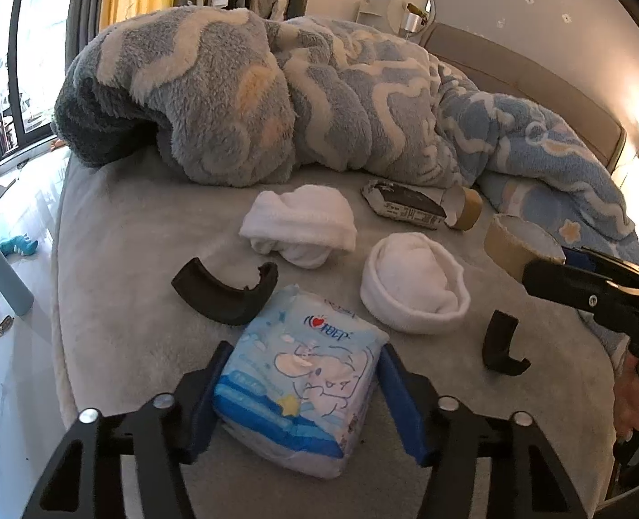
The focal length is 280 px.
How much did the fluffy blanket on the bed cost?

Can't tell from the photo.

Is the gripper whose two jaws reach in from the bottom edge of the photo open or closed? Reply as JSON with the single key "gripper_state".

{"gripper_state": "open"}

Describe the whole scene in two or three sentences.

A bed with a grey-beige cover holds a blue-and-white soft pack with a cartoon character, two white knitted cloth items, two curved black pieces, a dark packet and a tape roll. A fluffy blue-grey patterned blanket is heaped behind them near the headboard. Black gripper jaws reach in from the bottom, and another black gripper at the right is by a second tape roll.

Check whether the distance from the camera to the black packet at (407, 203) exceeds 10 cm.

Yes

